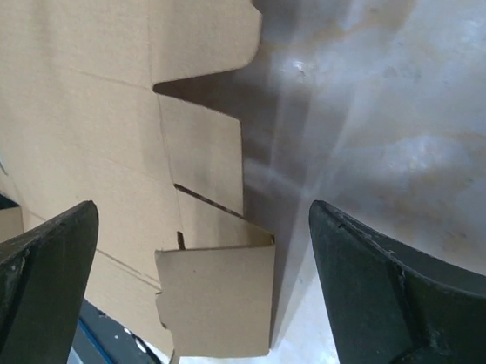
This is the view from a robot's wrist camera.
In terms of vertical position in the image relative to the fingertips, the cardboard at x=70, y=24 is further up.
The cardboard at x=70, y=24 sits 0.16 m from the camera.
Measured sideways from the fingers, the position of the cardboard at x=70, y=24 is 0.06 m left.
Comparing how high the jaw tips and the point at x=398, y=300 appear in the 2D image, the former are higher.
